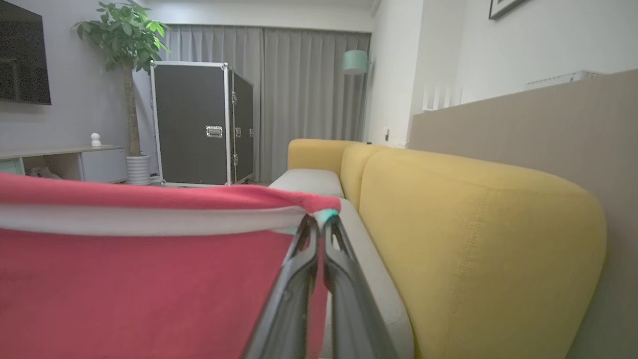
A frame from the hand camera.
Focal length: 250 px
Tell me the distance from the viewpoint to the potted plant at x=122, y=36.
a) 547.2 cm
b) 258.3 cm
b
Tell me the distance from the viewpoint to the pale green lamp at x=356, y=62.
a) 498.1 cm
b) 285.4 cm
b
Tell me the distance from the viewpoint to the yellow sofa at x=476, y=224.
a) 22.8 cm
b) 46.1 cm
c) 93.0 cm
b
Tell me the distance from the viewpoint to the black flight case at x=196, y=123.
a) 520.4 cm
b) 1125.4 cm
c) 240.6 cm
c
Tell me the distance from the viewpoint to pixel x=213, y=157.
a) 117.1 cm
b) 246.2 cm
b
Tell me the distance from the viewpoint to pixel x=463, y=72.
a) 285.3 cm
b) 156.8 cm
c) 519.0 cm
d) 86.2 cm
b
